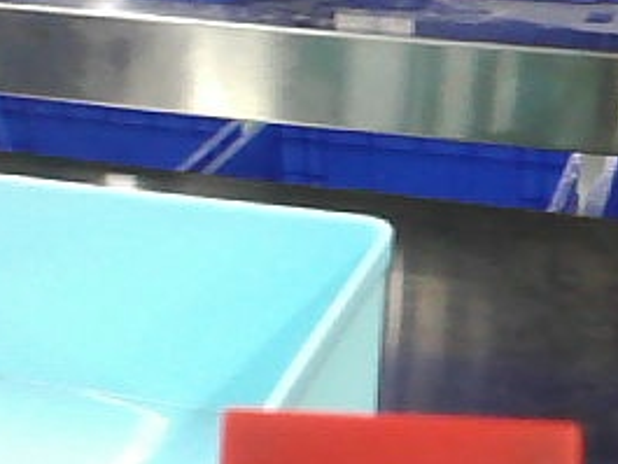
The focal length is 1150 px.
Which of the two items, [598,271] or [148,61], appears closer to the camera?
[598,271]

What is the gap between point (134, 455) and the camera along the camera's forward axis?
477 millimetres

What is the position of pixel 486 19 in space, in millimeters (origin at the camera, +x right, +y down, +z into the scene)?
(112, -134, 732)

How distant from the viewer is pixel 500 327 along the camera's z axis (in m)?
0.560

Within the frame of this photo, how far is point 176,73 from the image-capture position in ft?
2.318

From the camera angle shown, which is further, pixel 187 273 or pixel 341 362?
pixel 187 273

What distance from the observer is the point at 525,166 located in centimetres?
142.8

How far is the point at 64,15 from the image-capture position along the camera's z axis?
71.8cm

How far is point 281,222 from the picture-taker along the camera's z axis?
453mm

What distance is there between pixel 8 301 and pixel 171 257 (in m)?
0.086

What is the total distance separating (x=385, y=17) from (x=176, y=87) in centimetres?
13.7

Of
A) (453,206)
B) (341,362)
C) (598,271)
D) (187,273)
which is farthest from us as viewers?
(453,206)

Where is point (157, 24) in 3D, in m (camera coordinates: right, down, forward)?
(-0.089, -0.122, 0.698)

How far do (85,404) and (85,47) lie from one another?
0.286 metres

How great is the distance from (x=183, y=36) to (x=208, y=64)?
0.022 metres

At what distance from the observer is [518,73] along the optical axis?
630 millimetres

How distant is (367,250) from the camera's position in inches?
17.48

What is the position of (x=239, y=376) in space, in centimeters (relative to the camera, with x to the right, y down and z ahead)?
(-3.0, 6.2, 49.3)

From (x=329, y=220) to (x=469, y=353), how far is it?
5.27 inches

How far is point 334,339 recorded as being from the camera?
380 mm

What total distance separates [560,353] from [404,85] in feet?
0.638

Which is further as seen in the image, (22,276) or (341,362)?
(22,276)

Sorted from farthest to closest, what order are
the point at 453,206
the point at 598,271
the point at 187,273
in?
1. the point at 453,206
2. the point at 598,271
3. the point at 187,273
